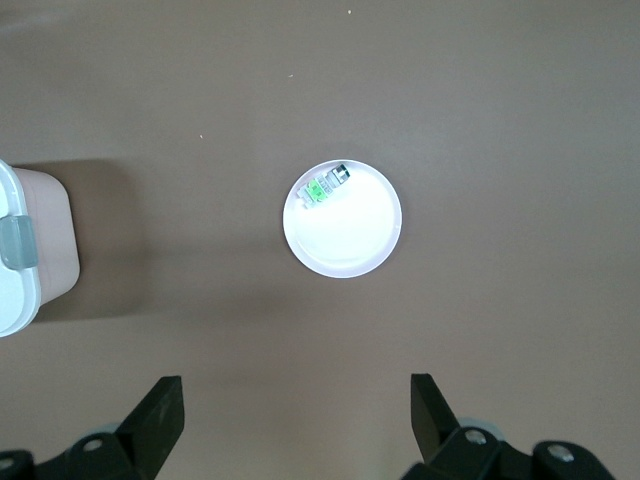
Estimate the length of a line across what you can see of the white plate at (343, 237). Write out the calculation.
Real span ≈ 18.6 cm
Opposite edges: (283, 219), (401, 219)
Span in the image = 401 - 283 = 118 px
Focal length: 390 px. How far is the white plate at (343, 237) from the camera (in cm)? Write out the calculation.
Distance = focal length · real span / span in the image = 390 · 18.6 / 118 = 61.5 cm
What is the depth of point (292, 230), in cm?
61.5
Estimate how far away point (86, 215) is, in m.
0.62
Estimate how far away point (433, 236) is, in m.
0.62
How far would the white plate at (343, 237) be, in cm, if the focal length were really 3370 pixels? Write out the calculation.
Distance = focal length · real span / span in the image = 3370 · 18.6 / 118 = 531.2 cm
